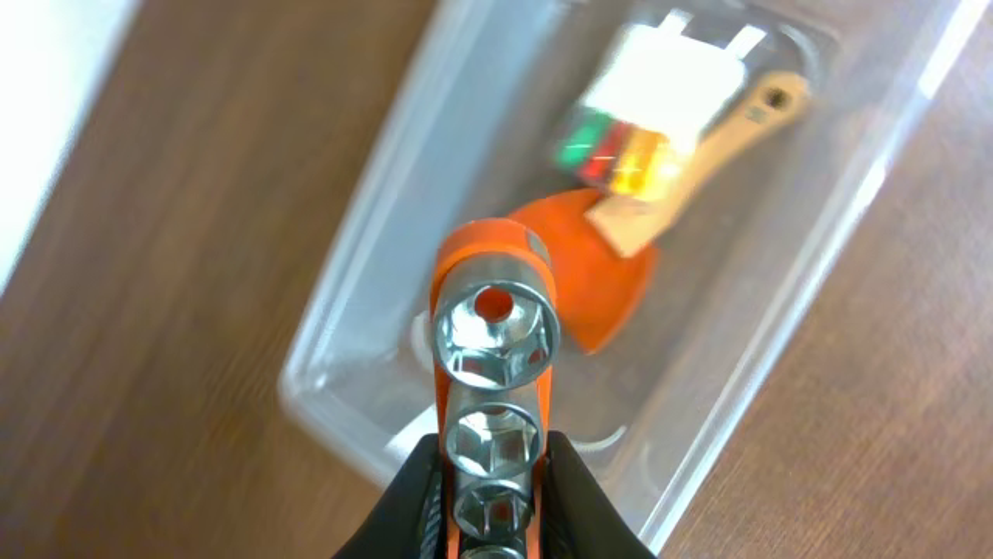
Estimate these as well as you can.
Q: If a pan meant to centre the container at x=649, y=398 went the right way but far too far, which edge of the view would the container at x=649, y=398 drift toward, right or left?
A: left
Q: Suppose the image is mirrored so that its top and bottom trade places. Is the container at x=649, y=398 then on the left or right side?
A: right
